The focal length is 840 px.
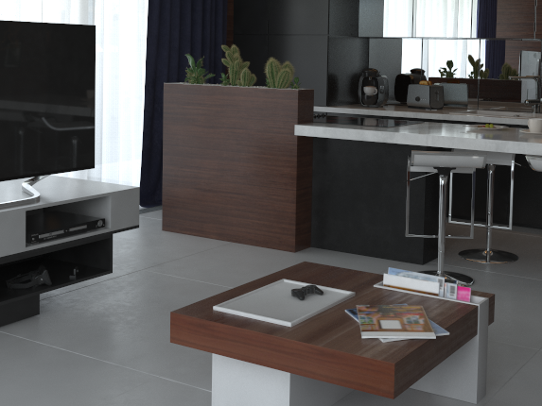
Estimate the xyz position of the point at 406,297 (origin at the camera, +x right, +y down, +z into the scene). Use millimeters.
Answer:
(469, 327, 2924)

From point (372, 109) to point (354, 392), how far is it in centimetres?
363

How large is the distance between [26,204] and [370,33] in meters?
3.80

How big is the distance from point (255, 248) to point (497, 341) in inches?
75.4

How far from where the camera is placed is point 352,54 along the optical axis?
22.1 ft

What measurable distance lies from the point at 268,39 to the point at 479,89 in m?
1.75

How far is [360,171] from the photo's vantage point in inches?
192

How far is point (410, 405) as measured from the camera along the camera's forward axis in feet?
9.49

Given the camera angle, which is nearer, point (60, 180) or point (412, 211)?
point (60, 180)

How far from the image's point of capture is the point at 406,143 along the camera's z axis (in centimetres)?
445

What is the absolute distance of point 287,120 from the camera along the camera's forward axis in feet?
16.1

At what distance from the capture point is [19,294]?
371 centimetres

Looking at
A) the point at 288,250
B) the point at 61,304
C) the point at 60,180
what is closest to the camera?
the point at 61,304

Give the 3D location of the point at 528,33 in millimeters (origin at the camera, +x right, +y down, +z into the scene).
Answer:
(1900, -1245, 5965)

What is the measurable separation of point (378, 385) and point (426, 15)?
4591 mm

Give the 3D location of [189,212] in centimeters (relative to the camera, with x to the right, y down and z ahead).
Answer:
(-51, 6, 542)

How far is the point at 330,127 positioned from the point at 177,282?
1200 millimetres

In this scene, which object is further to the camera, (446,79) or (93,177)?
(446,79)

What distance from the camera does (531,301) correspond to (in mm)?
4052

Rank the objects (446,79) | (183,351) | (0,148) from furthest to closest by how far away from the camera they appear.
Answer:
1. (446,79)
2. (0,148)
3. (183,351)

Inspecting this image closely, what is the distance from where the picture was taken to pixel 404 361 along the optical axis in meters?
2.37

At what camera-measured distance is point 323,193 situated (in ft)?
16.5

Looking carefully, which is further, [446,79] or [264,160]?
[446,79]
